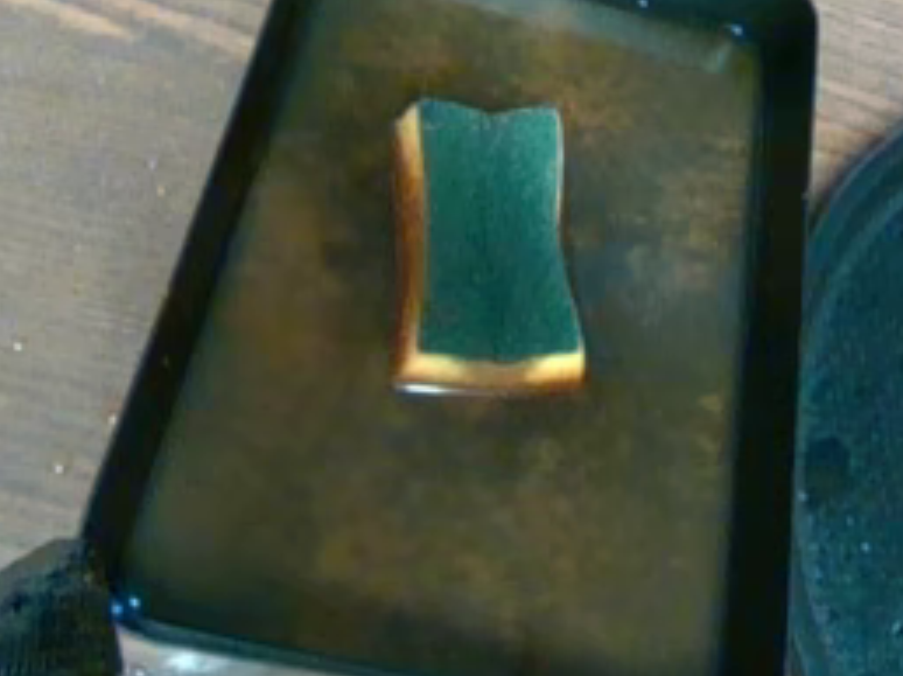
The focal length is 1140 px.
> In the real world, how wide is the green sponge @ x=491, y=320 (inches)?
1.9 inches
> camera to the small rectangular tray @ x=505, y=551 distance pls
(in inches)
13.3 inches
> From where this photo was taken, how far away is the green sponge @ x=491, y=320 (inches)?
13.3 inches
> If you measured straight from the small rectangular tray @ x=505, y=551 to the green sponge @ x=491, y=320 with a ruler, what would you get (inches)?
2.7 inches
